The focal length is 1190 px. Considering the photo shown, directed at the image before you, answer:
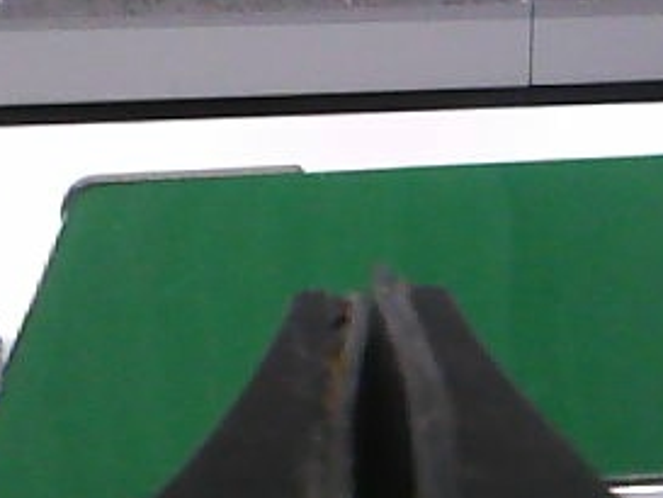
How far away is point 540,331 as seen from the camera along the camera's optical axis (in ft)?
1.08

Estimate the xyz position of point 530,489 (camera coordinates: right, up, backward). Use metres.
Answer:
(0.012, -0.015, -0.077)

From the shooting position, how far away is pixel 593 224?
372mm

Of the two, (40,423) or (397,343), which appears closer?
(397,343)

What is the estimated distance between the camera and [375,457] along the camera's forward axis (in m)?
0.11

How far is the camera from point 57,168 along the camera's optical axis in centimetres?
55.9

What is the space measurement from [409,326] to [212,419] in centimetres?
20.8

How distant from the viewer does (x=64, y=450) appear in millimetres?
298

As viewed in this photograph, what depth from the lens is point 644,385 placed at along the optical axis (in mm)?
308

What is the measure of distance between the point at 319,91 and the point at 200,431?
322 mm

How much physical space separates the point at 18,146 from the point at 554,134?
0.26m

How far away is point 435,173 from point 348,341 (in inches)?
11.88

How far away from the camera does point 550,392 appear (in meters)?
0.31

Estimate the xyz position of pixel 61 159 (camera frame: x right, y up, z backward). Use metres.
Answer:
(-0.127, 0.043, -0.568)

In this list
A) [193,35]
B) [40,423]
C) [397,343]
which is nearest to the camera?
[397,343]

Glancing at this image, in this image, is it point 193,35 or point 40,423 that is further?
point 193,35

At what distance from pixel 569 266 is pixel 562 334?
1.31 inches

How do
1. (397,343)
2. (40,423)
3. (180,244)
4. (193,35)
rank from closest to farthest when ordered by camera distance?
(397,343), (40,423), (180,244), (193,35)

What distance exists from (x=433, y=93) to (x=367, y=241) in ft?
0.80

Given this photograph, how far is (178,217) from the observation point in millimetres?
388

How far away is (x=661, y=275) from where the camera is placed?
348mm

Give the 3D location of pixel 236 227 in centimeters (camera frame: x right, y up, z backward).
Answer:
(-3.0, 0.7, -38.1)
